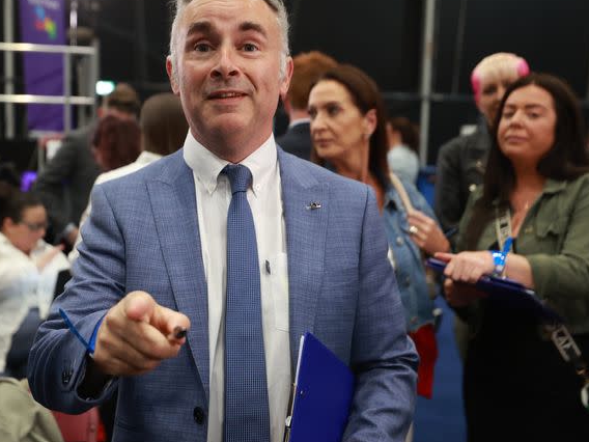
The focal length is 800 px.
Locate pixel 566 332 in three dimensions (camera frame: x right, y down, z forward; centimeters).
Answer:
(78, 32, 235)

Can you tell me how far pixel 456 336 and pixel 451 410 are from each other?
6.59 feet

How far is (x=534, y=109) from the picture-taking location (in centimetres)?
251

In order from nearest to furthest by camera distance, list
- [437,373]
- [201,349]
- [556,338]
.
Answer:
[201,349], [556,338], [437,373]

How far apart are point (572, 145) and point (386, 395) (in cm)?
142

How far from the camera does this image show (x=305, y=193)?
1461 millimetres

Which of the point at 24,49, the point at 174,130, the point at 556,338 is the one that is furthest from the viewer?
the point at 24,49

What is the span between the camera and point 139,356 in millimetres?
1027

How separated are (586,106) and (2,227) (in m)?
9.68

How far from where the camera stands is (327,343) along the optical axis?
139 cm

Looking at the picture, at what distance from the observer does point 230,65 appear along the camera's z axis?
1.36 m

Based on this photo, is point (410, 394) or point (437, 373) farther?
point (437, 373)

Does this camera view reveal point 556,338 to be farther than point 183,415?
Yes

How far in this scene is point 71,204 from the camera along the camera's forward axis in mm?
4547

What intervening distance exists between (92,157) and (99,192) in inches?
123

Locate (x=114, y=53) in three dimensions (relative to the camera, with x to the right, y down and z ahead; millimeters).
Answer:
(-2567, -2392, 11290)

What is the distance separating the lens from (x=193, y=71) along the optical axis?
4.52 ft

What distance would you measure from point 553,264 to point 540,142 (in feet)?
1.38

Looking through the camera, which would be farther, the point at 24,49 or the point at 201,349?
the point at 24,49

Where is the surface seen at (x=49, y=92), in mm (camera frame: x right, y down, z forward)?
(-2586, -1351, 8308)

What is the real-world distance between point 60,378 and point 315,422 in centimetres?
41

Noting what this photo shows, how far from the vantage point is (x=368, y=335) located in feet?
4.79

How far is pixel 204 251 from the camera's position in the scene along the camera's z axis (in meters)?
1.38
